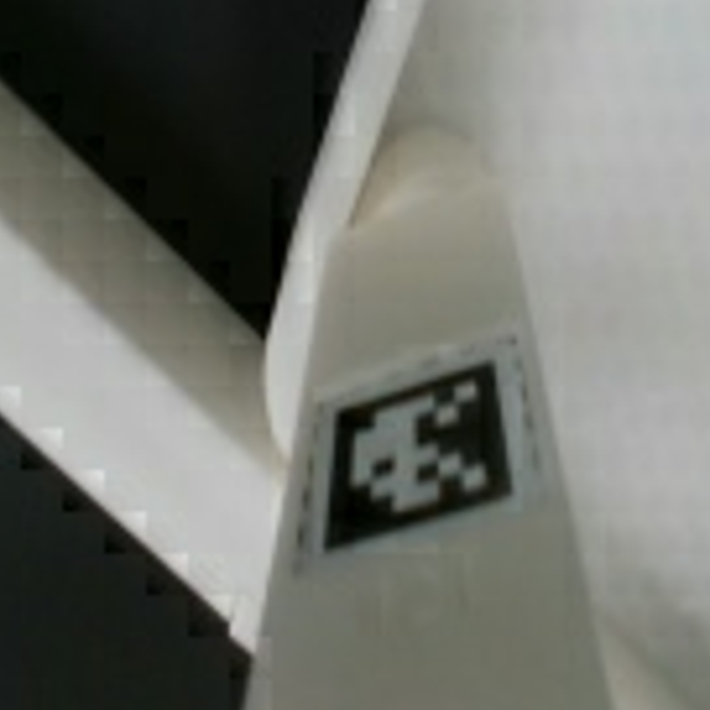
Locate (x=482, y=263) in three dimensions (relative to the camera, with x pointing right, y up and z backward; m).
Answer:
(0.019, 0.008, -0.124)

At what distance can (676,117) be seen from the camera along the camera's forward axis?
16.1 cm

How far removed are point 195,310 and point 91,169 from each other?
1.10 inches

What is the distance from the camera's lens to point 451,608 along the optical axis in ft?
0.26

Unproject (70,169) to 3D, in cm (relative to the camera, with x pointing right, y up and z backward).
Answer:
(-5.8, 2.1, -17.0)

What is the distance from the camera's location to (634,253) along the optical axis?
0.17 meters

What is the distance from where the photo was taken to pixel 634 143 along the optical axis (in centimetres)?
16.3

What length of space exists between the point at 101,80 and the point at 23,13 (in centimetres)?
1.7

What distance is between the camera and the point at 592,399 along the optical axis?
0.17m

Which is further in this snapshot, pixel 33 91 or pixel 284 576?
pixel 33 91

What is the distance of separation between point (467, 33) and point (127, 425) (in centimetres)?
7.8

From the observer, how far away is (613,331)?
171 mm

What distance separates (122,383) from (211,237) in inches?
1.17

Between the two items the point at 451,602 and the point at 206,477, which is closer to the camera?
the point at 451,602

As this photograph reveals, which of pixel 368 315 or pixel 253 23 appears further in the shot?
pixel 253 23

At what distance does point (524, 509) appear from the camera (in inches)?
3.33

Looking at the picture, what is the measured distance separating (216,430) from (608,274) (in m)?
0.08

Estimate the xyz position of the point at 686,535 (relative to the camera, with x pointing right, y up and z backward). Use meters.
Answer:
(0.073, -0.022, -0.180)

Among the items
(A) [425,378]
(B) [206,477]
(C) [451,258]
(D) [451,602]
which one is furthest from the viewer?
(B) [206,477]

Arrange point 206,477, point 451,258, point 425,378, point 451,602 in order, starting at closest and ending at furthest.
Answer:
point 451,602 < point 425,378 < point 451,258 < point 206,477

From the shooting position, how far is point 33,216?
0.16 metres

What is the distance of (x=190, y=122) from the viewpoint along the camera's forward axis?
0.17 metres

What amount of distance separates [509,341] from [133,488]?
0.08m
